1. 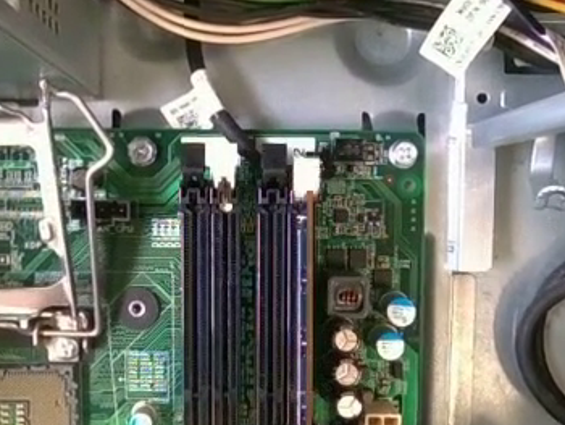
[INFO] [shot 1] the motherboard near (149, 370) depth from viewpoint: 0.18 m
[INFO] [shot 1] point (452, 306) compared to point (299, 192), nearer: Point (299, 192)
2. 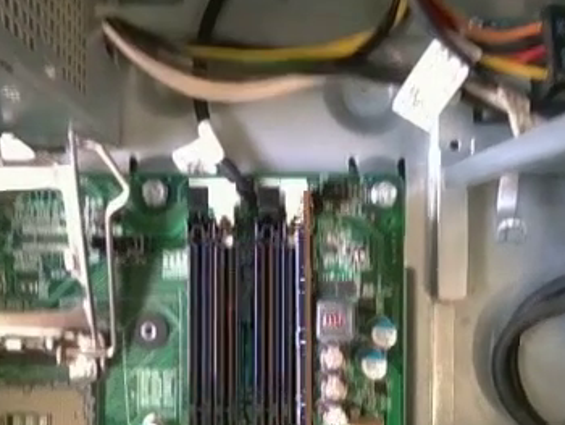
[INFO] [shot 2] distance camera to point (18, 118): 0.16 m
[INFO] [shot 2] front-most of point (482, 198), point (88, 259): Point (88, 259)
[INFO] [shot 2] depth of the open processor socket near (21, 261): 0.20 m
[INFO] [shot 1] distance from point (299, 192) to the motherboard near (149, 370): 0.07 m
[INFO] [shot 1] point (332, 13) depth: 0.18 m
